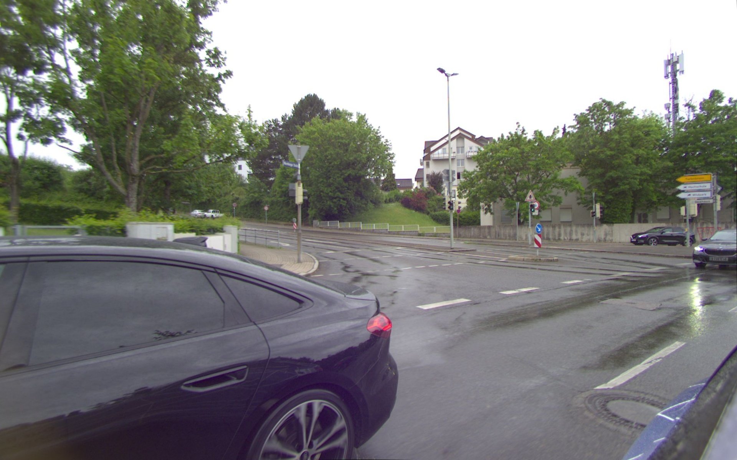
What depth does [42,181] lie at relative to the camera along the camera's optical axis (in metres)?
25.7

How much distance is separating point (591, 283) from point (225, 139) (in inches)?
544

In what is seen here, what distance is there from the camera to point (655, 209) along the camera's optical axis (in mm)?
42864

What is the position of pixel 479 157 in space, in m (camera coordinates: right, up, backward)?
(12.40, 7.02, -40.66)

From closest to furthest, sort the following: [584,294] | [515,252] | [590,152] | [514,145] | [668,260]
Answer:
[584,294], [668,260], [515,252], [514,145], [590,152]

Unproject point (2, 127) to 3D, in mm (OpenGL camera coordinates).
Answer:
(-16080, 4188, -16971)

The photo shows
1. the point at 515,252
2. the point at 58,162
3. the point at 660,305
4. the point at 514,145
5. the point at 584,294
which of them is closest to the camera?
the point at 660,305

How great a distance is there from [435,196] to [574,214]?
25883 millimetres

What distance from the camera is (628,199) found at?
118 ft

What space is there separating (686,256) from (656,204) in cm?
2948

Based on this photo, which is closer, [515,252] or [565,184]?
[515,252]

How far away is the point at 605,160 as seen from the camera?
39.1m

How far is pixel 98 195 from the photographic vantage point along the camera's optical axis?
27.5m

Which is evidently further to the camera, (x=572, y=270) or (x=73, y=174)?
(x=73, y=174)

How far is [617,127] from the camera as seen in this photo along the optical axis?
3454 centimetres

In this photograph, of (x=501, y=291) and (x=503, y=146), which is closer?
(x=501, y=291)

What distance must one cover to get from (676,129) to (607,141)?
8702 millimetres

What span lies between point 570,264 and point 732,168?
40.0 m

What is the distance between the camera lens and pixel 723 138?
32.8 metres

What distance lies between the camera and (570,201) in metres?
44.6

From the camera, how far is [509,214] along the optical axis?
45833mm

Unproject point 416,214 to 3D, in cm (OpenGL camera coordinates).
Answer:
(856, 171, -6139)

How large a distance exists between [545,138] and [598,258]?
22167 mm
